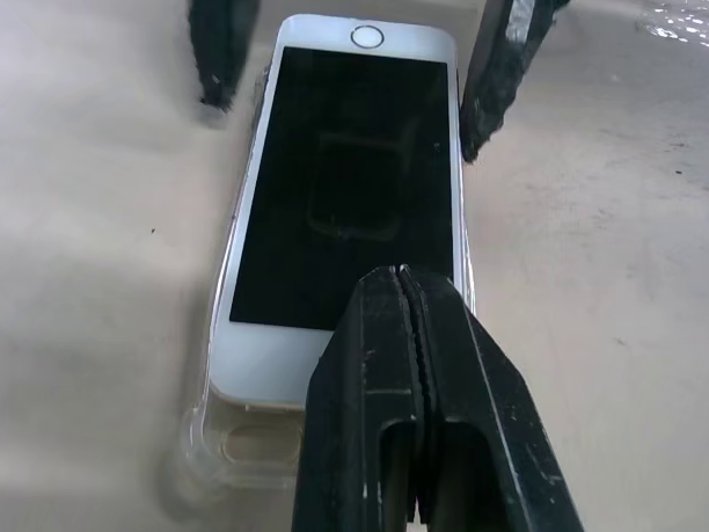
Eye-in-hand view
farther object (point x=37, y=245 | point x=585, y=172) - point x=585, y=172
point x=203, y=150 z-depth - 128 mm
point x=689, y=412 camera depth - 102 mm
